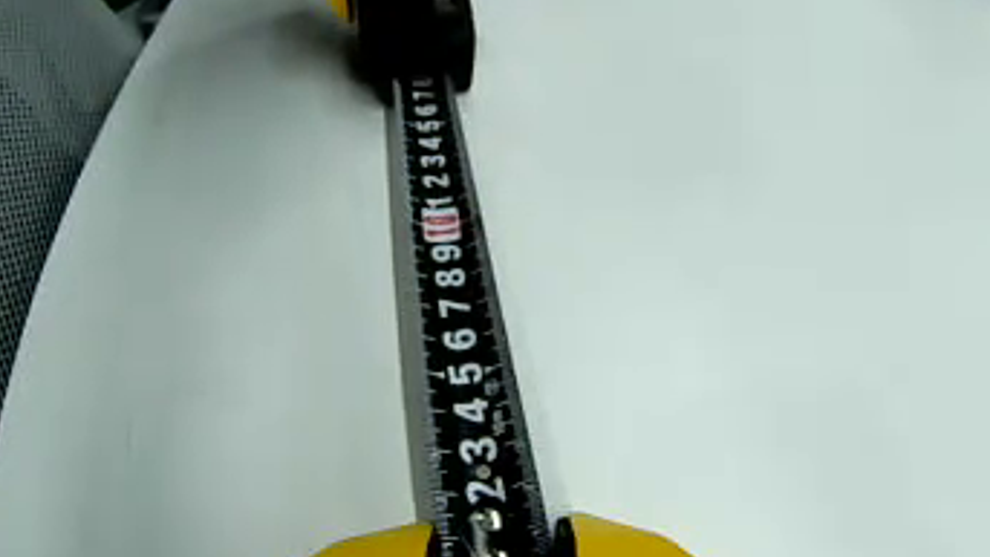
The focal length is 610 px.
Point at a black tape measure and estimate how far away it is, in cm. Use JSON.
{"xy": [489, 518], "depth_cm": 11.8}
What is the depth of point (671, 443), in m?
0.14
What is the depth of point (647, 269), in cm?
18.1
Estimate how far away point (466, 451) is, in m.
0.13
